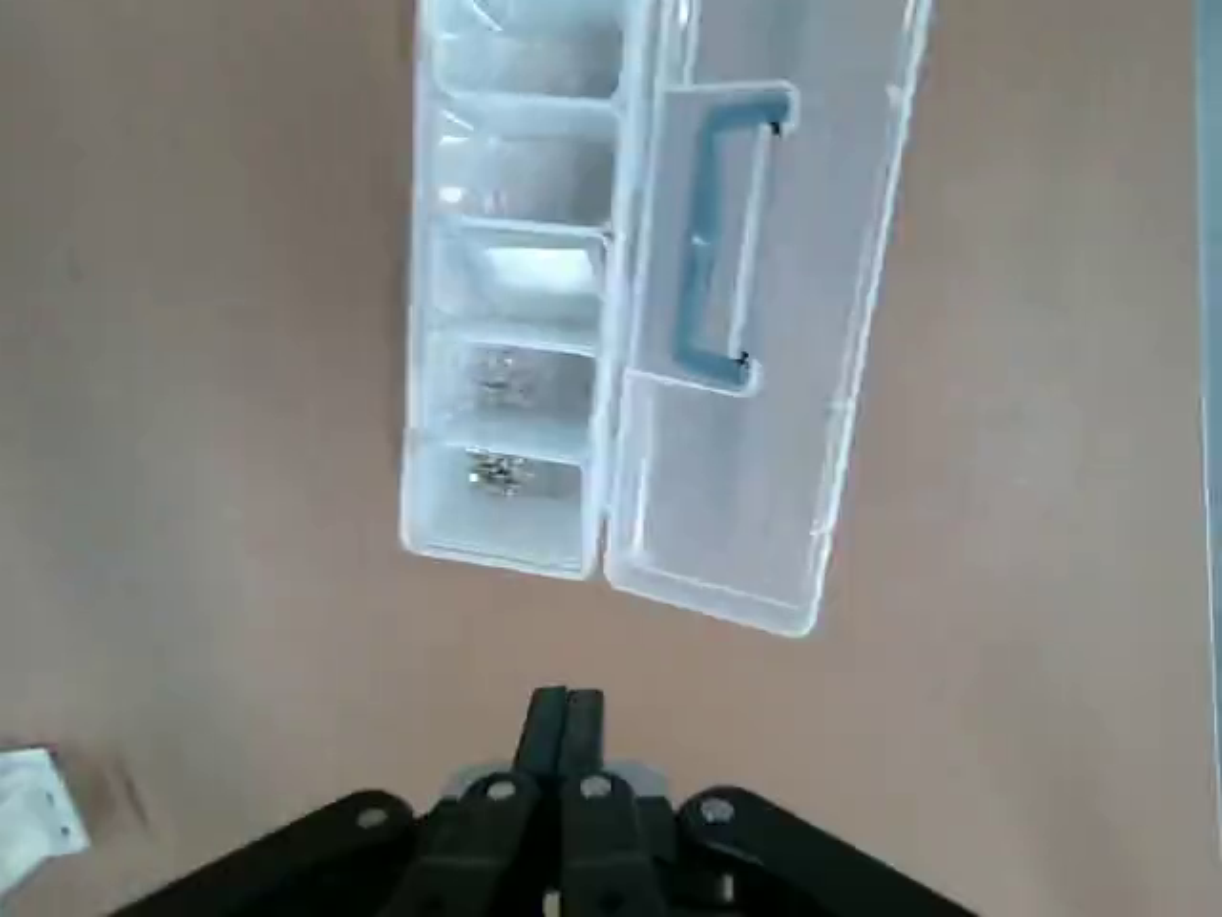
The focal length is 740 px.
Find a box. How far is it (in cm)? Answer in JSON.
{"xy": [650, 306], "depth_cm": 35.8}
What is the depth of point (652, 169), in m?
0.344
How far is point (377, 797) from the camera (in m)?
0.108
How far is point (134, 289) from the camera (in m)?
0.501
